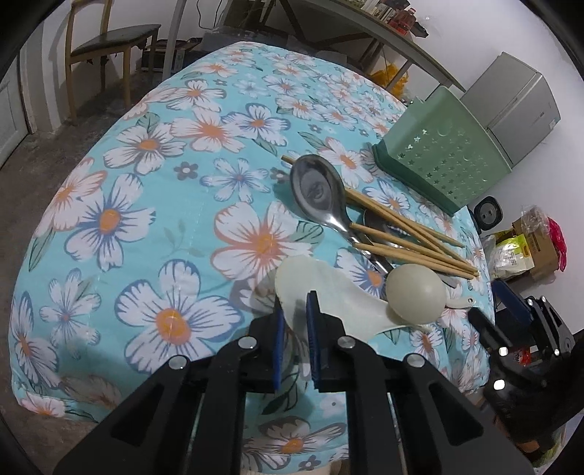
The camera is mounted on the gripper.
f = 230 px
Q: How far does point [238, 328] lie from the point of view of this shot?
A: I'd say 11.2cm.
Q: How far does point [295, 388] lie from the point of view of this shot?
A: I'd say 10.5cm.
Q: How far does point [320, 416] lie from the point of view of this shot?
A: I'd say 10.3cm.
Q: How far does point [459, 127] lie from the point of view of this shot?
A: I'd say 18.4cm.
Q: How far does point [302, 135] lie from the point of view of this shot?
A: I'd say 21.9cm.
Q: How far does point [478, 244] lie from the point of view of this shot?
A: I'd say 30.1cm.
